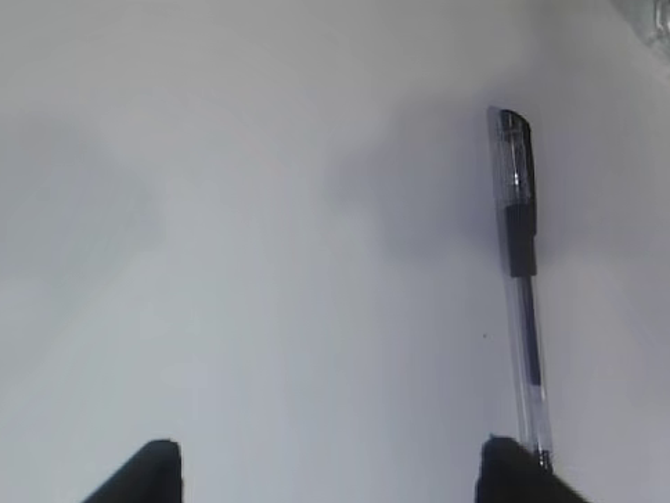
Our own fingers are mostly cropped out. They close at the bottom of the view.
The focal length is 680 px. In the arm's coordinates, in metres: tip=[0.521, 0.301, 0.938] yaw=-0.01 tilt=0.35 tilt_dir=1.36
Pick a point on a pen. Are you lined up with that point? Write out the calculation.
Pen: pixel (515, 168)
Spot straight below the gripper: (296, 373)
Gap right in the image ≈ 0.089 m
Gap up in the image ≈ 0.086 m
Image right, in the arm's axes = (cos(yaw), sin(yaw)) = (cos(-0.01), sin(-0.01)) = (1.000, -0.010)
Image up, in the arm's axes = (-sin(yaw), cos(yaw)) = (0.010, 1.000)
Move = gap right × image right + gap up × image up = 0.089 × (1.000, -0.010) + 0.086 × (0.010, 1.000) = (0.090, 0.085) m
Target = tip + move = (0.521, 0.301) + (0.090, 0.085) = (0.611, 0.386) m
Distance to move = √(0.090² + 0.085²) = 0.124 m
Lined up (within 0.02 m)? 0.124 ≥ 0.02, so no
